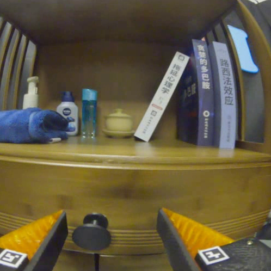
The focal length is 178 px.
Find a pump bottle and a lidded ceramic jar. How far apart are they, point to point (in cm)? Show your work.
Pump bottle: at (31, 93), depth ≈ 42.9 cm
Lidded ceramic jar: at (118, 122), depth ≈ 42.7 cm
Difference across the image ≈ 25.7 cm
Depth difference = 42.9 - 42.7 = 0.2 cm
Straight-line distance = sqrt(difference across the image^2 + depth difference^2) = sqrt(25.7^2 + 0.2^2) = 25.7 cm
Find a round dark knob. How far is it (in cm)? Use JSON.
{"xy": [92, 232], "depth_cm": 15.2}
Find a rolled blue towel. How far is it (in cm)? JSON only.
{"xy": [14, 125], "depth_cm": 24.4}
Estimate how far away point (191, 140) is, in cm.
36.5
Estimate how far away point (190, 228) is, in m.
0.107
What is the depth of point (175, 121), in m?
0.507
